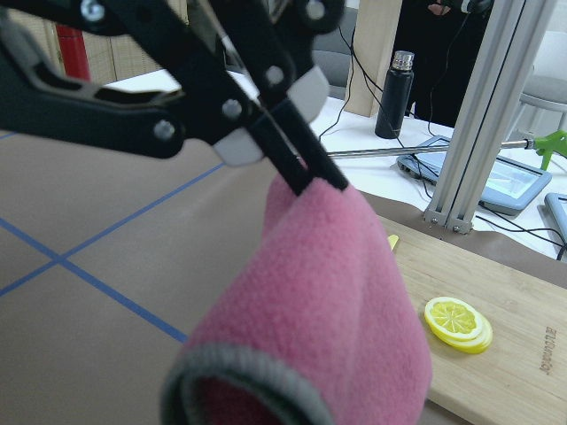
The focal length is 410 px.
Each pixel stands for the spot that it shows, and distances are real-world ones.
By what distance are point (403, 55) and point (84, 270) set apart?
0.92 metres

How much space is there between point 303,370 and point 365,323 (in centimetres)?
4.2

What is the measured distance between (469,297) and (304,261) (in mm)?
447

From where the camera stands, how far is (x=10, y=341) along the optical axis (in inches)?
16.54

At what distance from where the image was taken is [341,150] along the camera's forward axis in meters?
1.09

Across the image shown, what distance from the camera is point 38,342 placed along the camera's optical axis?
421mm

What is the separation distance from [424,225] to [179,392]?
580 mm

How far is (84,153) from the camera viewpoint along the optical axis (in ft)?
2.50

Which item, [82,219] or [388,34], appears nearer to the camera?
[82,219]

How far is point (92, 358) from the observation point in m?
0.41

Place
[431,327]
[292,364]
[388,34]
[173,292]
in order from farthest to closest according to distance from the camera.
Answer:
[388,34], [173,292], [431,327], [292,364]

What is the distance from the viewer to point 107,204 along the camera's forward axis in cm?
63.1

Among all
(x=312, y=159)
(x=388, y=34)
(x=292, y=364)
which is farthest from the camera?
(x=388, y=34)

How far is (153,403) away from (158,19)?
0.36 meters

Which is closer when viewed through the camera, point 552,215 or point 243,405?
point 243,405

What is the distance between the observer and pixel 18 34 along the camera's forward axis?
104 mm

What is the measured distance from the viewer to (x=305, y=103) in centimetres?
13.7

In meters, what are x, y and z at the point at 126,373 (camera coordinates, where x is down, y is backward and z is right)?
(0.158, -0.399, -0.154)

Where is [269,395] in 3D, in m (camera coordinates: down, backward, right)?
(0.043, -0.095, -0.003)

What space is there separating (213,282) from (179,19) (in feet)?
1.41

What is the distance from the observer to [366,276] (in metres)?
0.13

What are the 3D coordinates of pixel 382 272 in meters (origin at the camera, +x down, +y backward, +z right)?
(0.021, -0.141, 0.034)

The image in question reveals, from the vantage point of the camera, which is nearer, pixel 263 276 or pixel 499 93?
pixel 263 276
